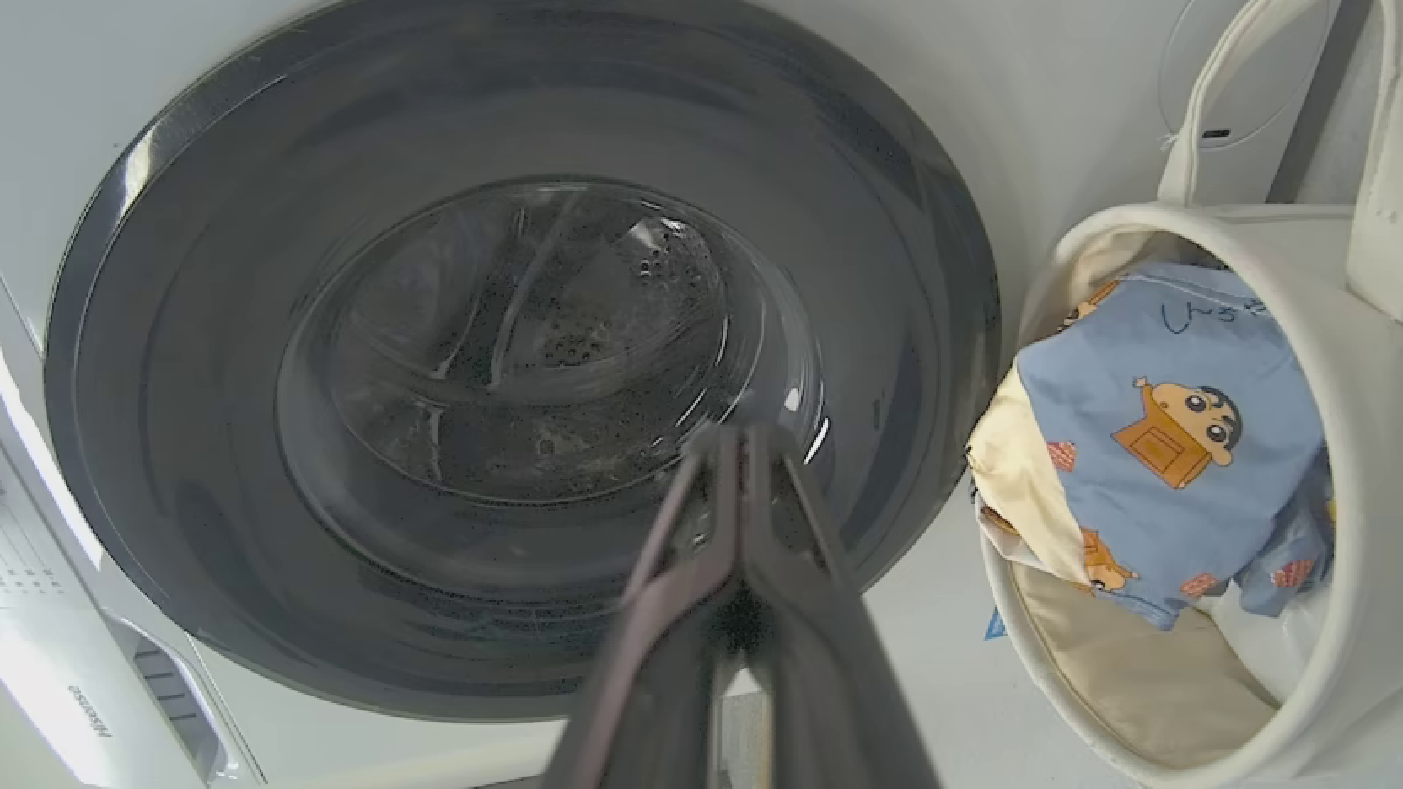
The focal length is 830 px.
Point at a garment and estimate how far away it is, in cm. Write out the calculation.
Position in the image: (1164, 395)
Edges: (1068, 327), (1279, 606)
Apparent size = √((1279 − 1068)² + (606 − 327)²) = 350 px
Actual size ≈ 17.0 cm
Depth = focal length × actual size / apparent size = 830 × 17.0 / 350 = 40.3 cm
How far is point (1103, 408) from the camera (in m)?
0.408
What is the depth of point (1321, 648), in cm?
30.5
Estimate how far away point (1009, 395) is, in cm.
45.4
